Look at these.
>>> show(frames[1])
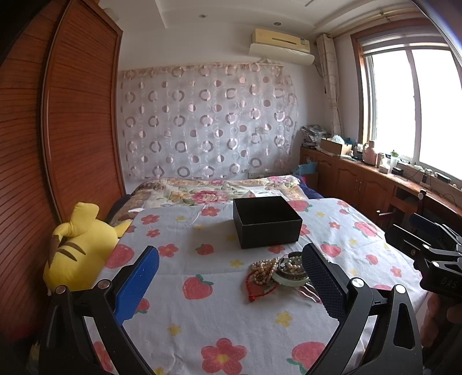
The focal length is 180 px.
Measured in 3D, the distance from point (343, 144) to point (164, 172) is 7.0 feet.
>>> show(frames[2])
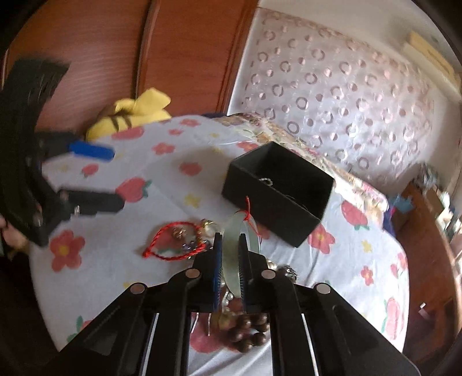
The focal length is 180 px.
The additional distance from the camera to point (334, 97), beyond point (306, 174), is 3.8 feet.
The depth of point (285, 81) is 5.5 feet.
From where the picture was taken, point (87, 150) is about 0.5 feet away.
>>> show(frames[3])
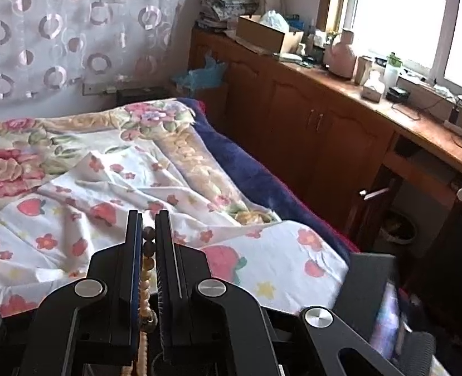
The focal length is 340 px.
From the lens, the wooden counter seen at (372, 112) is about 4.4 feet away.
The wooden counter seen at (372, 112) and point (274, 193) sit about 2.0 feet from each other.
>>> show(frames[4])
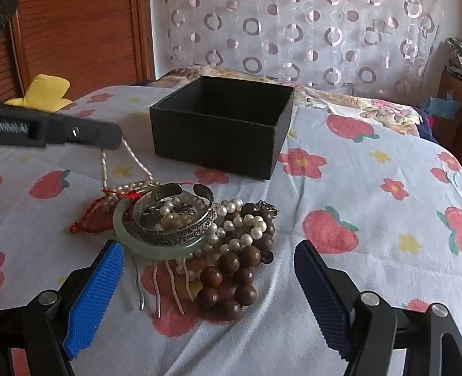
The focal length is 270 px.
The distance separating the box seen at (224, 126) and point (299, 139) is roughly 0.4 feet.
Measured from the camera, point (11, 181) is 0.8 feet away.
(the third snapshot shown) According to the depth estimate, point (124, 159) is 3.6 feet from the camera.
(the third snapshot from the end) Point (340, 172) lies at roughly 3.6 feet from the camera.
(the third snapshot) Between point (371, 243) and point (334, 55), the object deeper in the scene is point (334, 55).
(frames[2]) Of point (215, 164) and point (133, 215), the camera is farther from point (215, 164).
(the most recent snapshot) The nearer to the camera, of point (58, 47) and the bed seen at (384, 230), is the bed seen at (384, 230).
